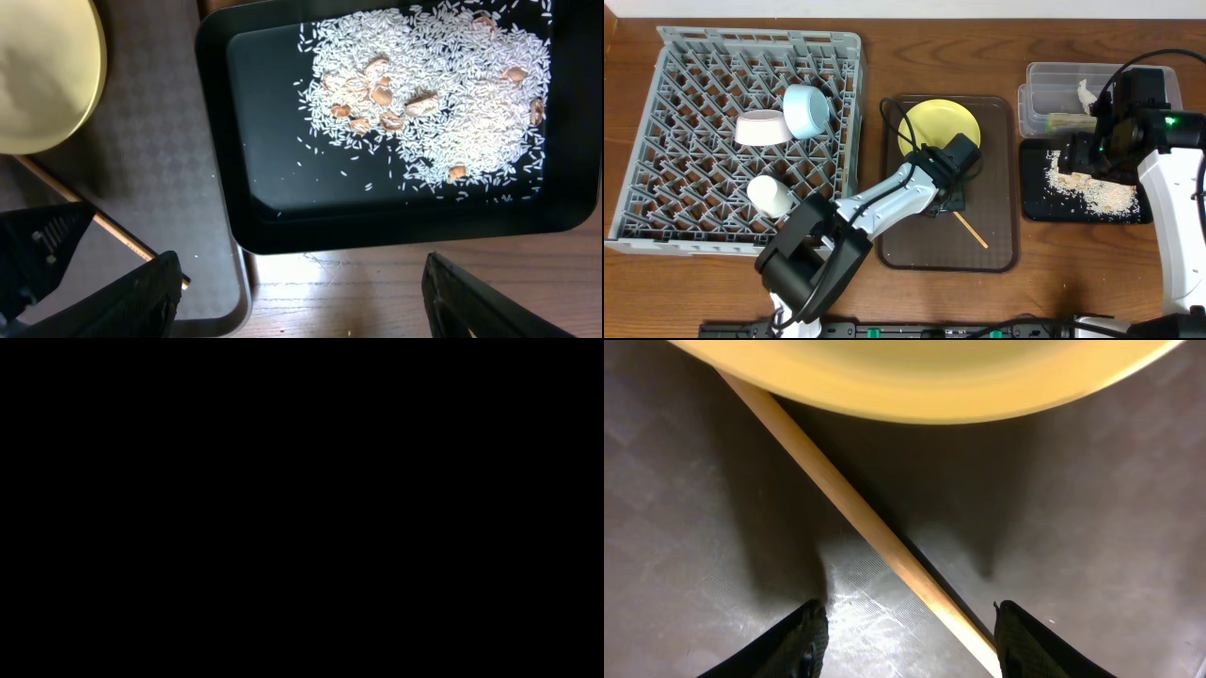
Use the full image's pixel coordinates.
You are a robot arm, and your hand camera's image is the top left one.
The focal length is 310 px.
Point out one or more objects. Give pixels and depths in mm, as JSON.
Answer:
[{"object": "black tray", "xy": [376, 211], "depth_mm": 272}]

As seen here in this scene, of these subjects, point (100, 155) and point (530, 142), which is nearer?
point (530, 142)

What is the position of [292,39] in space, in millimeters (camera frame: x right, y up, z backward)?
(-5, 102, -241)

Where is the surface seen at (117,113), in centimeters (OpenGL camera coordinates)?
(-16.1, 4.9, -26.9)

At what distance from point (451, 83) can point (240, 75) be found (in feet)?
0.555

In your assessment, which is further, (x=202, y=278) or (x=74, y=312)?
(x=202, y=278)

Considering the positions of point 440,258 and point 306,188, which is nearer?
point 440,258

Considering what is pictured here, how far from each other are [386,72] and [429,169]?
88 mm

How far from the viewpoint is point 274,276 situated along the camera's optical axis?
301 mm

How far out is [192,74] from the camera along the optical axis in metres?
0.255

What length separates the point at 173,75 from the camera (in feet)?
0.842

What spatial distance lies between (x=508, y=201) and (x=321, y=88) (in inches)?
7.36

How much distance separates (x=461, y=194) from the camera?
261 mm

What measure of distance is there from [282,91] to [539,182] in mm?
228

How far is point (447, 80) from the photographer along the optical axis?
0.779 feet

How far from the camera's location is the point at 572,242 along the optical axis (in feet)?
0.875

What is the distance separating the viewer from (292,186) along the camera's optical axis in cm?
27.2

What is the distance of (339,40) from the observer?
238mm
